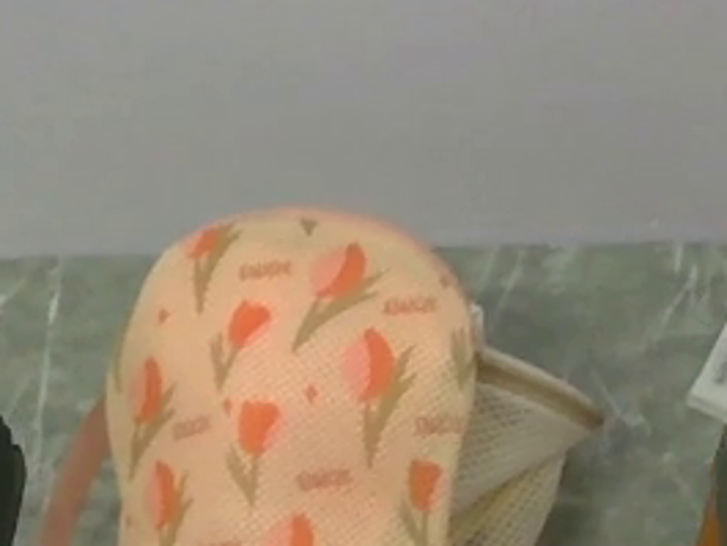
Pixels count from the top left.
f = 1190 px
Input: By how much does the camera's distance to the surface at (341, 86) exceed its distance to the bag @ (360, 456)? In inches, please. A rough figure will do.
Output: 8
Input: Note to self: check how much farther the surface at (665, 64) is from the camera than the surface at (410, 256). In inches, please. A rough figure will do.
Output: 6
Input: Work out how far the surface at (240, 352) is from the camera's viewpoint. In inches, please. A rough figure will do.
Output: 20
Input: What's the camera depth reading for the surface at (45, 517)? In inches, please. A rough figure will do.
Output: 25
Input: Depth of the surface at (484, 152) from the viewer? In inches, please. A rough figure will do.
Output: 29
